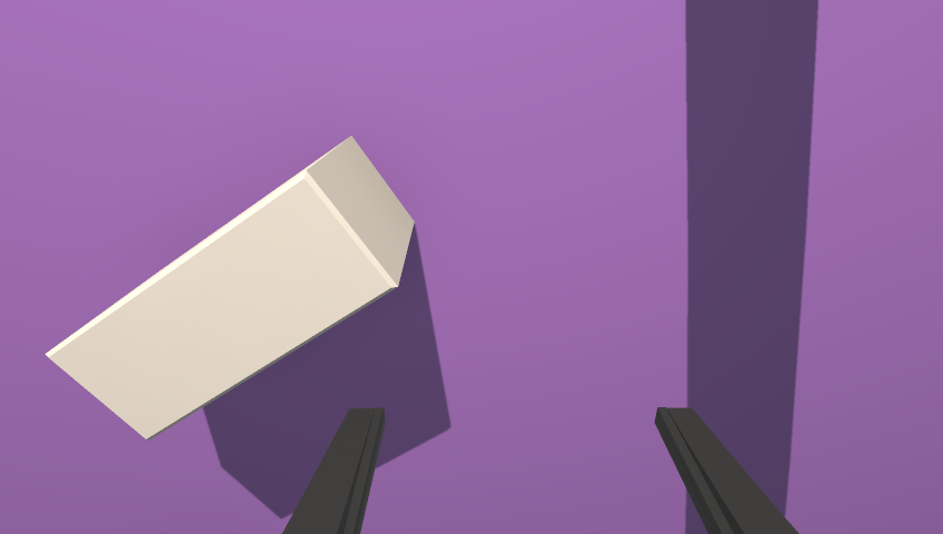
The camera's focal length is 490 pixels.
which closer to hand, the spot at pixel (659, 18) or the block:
The block.
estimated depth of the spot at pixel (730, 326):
25 centimetres.
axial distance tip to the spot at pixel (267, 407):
12 centimetres.
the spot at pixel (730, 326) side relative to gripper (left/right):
Right.
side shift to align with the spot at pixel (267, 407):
Left: 12 centimetres.
